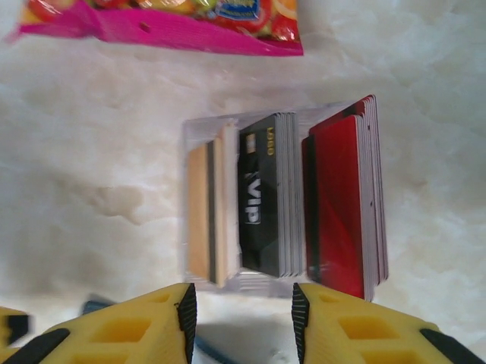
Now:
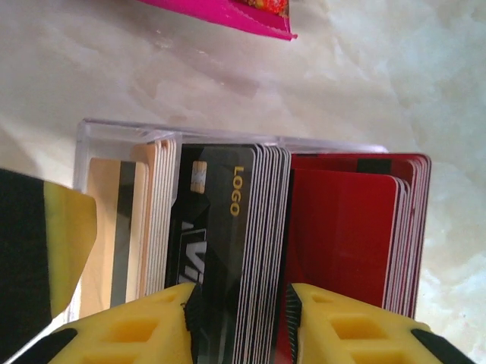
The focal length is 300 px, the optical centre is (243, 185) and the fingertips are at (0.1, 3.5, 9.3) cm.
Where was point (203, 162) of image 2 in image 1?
[252, 134]
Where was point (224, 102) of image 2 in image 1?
[269, 105]
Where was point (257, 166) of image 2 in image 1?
[278, 124]
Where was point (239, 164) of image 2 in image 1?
[270, 126]
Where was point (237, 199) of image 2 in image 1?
[271, 145]
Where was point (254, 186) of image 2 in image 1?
[278, 136]
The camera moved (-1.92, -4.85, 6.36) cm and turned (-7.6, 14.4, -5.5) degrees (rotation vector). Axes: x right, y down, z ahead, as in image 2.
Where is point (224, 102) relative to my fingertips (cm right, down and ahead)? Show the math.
Same point in image 1: (269, 105)
Lens distortion: small
With the camera's turn undone = (269, 105) rotated by (7.6, -14.4, 5.5) degrees = (203, 59)
Parallax in y = 59 - 102 = -43 px
Pixels from centre = 59 - 185 = -126 px
Depth = (focal length · move down - pixels from centre · move ahead) / parallax = (300 · (-4.85) - (-126) · 6.36) / (-43) = (-1455 - (-801.36)) / (-43) = -653.64 / (-43) = 15.2 cm
Right of the camera = (x - centre x) · depth / focal length = (224 - 243) · 15.2 / 300 = -1.0 cm
Down from the camera = (y - centre y) · depth / focal length = (102 - 185) · 15.2 / 300 = -4.2 cm
Offset = (right, down, depth) - fingertips = (-1.0, -4.2, 15.2) - (0.1, 3.5, 9.3) = (-1.1, -7.7, 5.9) cm
Between the fingers? no
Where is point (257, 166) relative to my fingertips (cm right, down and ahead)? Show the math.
Same point in image 1: (278, 124)
Lens distortion: small
With the camera's turn undone = (278, 124) rotated by (7.6, -14.4, 5.5) degrees = (210, 81)
Parallax in y = 81 - 166 = -85 px
Pixels from centre = 81 - 185 = -104 px
Depth = (focal length · move down - pixels from centre · move ahead) / parallax = (300 · (-4.85) - (-104) · 6.36) / (-85) = (-1455 - (-661.44)) / (-85) = -793.56 / (-85) = 9.3 cm
Right of the camera = (x - centre x) · depth / focal length = (257 - 243) · 9.3 / 300 = 0.4 cm
Down from the camera = (y - centre y) · depth / focal length = (166 - 185) · 9.3 / 300 = -0.6 cm
Offset = (right, down, depth) - fingertips = (0.4, -0.6, 9.3) - (0.1, 3.5, 9.3) = (0.3, -4.1, 0.0) cm
Between the fingers? no
